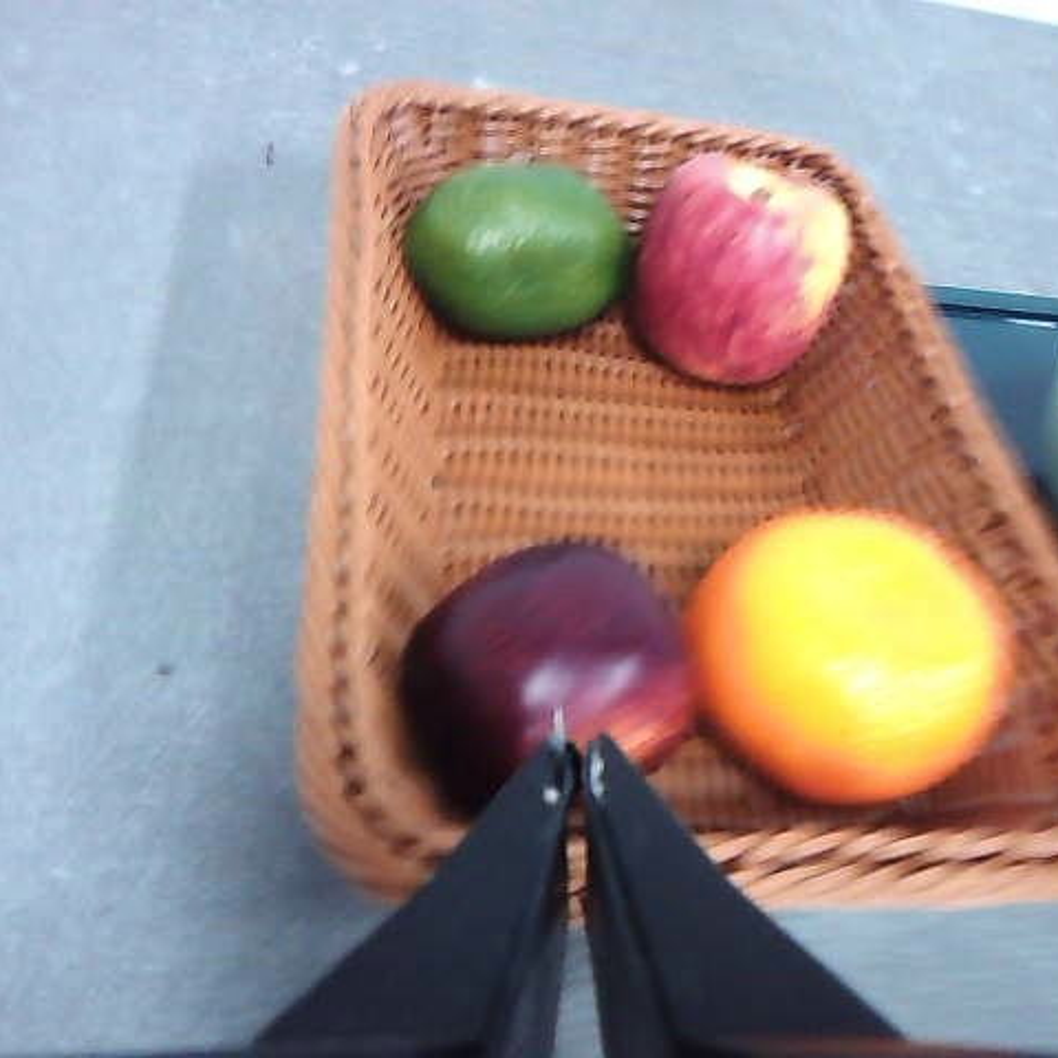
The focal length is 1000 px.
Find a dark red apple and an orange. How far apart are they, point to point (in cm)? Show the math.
Dark red apple: at (560, 627), depth: about 21.8 cm
Orange: at (854, 649), depth: about 23.3 cm
Gap in the image plane: about 6.8 cm
Depth gap = 23.3 - 21.8 = 1.5 cm
Straight-line distance = sqrt(gap in the image plane^2 + depth gap^2) = sqrt(6.8^2 + 1.5^2) = 7.0 cm
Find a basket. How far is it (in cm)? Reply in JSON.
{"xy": [466, 450], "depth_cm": 32.4}
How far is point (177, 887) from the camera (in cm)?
23.4
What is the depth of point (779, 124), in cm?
53.6
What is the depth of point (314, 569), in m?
0.222
